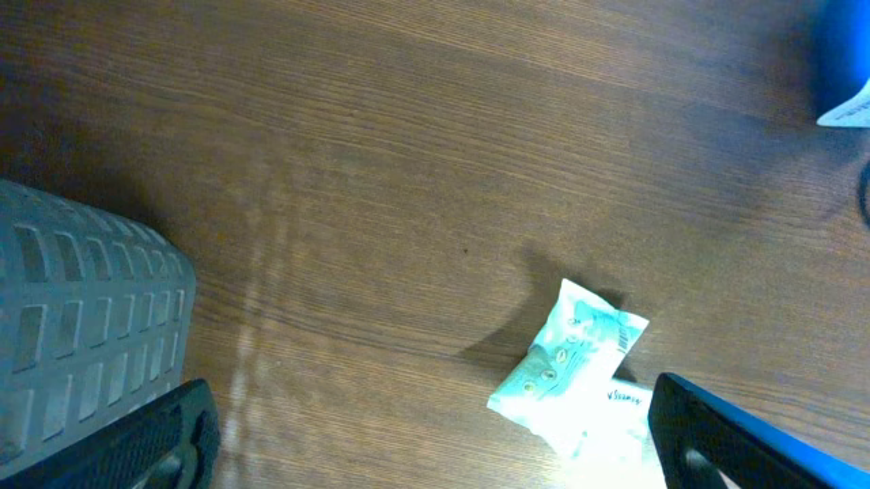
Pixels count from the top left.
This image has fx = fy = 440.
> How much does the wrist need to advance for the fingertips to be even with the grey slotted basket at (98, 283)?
0.122 m
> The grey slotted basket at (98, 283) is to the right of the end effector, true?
No
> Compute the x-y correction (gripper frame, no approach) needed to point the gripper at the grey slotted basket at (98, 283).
Left by 0.173 m and down by 0.044 m
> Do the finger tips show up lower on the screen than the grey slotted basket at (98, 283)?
Yes
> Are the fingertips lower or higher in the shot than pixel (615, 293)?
Lower
